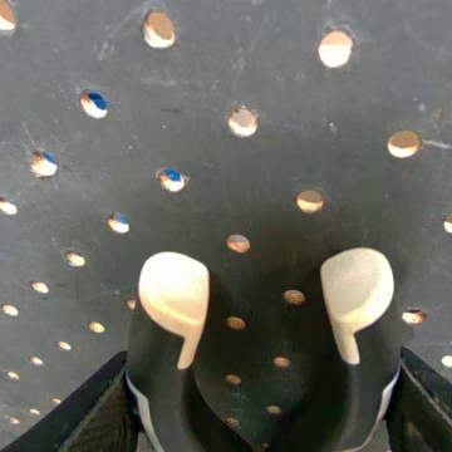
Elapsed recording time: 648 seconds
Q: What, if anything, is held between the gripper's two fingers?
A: Nothing appears to be held between the gripper's two fingers.
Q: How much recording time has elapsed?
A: 648 seconds
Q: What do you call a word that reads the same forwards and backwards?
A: A word that reads the same in both directions is called a palindrome.
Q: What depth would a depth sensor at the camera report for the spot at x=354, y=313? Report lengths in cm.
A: 7.0
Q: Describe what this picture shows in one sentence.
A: A gripper with two pale-tipped fingers faces a dark, scuffed surface dotted with rows of round holes.
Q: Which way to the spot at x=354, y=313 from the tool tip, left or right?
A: right
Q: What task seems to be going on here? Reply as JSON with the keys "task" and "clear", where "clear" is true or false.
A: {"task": "unknown; the gripper is facing a surface with holes in it", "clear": false}
